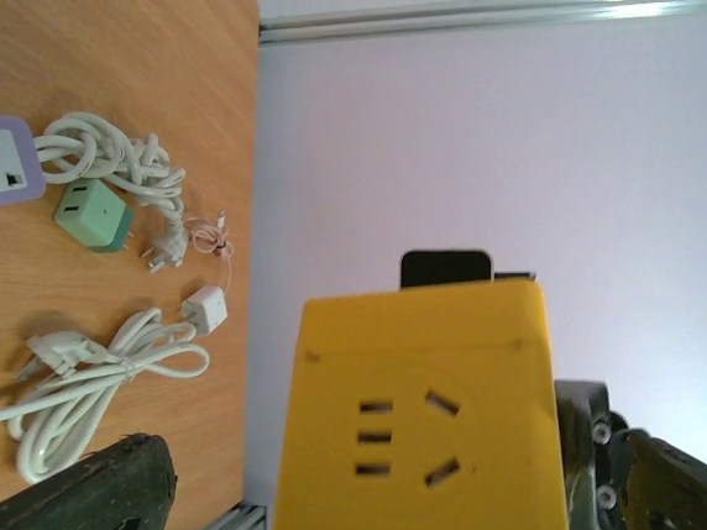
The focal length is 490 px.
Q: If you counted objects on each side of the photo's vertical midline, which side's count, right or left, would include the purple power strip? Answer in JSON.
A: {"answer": "left"}
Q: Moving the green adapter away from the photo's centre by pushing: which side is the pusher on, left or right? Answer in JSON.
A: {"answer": "right"}
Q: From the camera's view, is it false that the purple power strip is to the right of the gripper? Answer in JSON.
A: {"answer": "yes"}
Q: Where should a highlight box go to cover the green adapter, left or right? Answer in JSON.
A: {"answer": "left"}
